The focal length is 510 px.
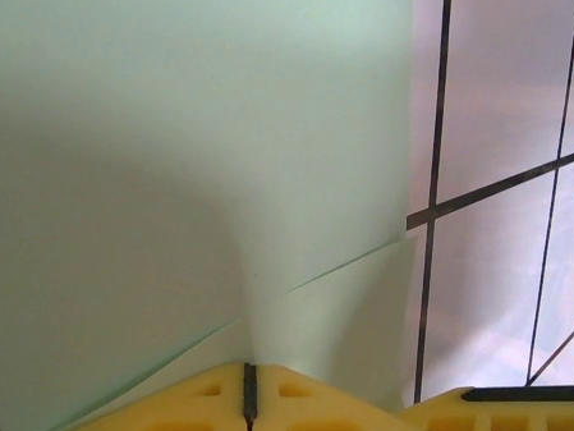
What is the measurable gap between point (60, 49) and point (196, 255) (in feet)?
0.12

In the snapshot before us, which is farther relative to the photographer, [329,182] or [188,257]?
[329,182]

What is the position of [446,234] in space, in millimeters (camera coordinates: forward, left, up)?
(147, -45, -5)

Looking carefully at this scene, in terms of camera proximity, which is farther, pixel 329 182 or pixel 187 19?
pixel 329 182

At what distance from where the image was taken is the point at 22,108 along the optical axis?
57 millimetres

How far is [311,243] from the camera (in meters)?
0.10

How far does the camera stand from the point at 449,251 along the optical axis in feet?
0.49

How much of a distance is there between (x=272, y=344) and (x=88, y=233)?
47mm

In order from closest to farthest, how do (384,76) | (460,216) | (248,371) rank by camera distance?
1. (248,371)
2. (384,76)
3. (460,216)

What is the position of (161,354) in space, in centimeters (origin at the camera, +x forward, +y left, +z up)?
(8.0, 2.0, -2.2)

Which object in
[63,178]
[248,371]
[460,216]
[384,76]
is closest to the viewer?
[63,178]

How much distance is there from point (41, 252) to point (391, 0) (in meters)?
0.09

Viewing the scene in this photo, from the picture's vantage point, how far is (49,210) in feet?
0.20

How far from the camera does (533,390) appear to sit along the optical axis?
12.2cm

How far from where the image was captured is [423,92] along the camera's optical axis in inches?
4.86

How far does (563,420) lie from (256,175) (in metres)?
0.08

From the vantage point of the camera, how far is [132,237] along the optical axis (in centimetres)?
7.2

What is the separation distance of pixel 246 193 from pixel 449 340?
105mm

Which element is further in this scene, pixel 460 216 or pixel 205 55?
pixel 460 216

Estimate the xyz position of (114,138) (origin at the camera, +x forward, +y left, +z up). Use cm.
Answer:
(6.7, 2.3, 1.0)

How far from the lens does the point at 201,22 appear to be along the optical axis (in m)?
0.07

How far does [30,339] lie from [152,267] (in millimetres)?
20

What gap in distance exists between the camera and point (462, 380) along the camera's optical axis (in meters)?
0.18
